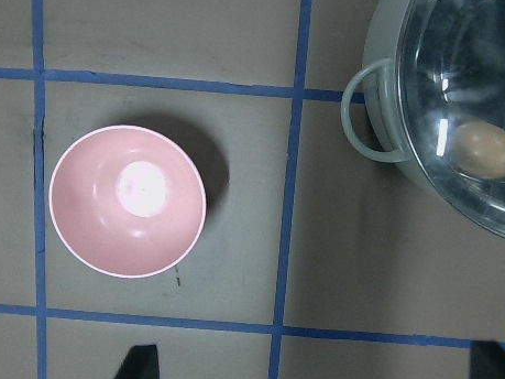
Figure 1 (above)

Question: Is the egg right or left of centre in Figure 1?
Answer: right

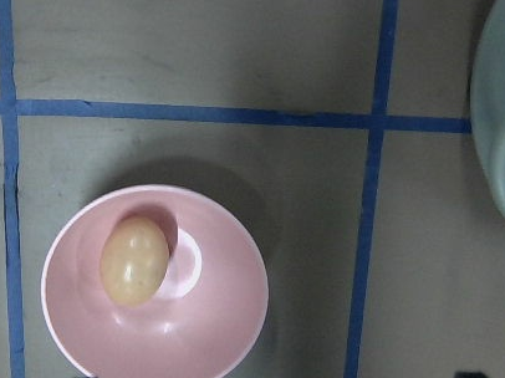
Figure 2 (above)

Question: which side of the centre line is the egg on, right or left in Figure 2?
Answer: left

